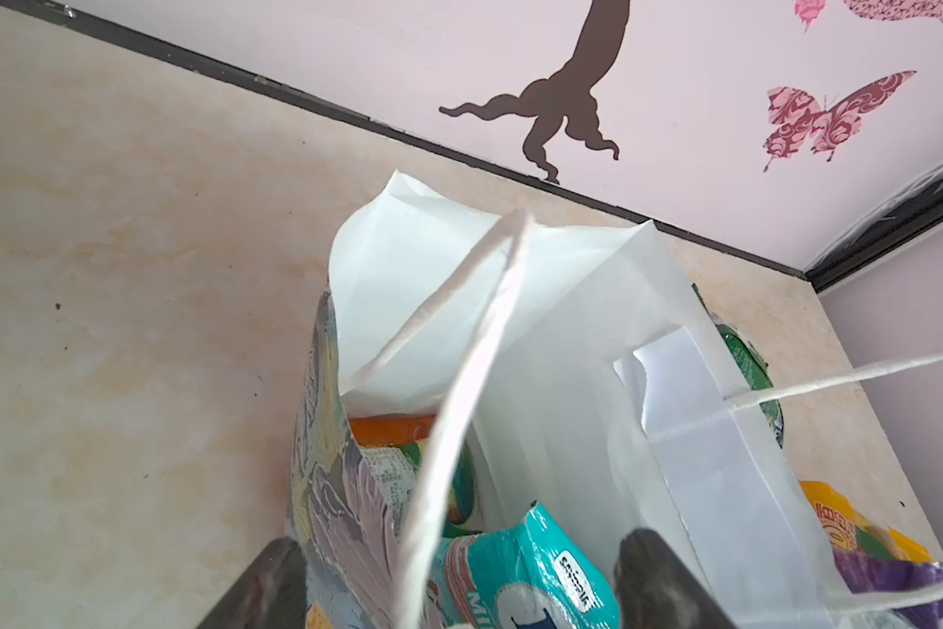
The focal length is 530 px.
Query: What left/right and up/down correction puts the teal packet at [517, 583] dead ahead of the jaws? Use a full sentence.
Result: Lining the jaws up with the teal packet at [517, 583] requires a translation of 2.7 centimetres to the right and 13.3 centimetres down.
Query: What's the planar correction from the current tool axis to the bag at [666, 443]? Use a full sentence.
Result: To line the gripper up with the bag at [666, 443] in its own frame, it should move 9.3 centimetres to the right and 8.4 centimetres down.
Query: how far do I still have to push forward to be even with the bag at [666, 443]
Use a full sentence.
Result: Along where the gripper points, the separation between its tips and the bag at [666, 443] is 11.5 centimetres.
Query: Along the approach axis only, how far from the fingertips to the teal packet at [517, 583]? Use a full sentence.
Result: Measured along the approach axis, the fingertips are short of the teal packet at [517, 583] by 8.9 centimetres.
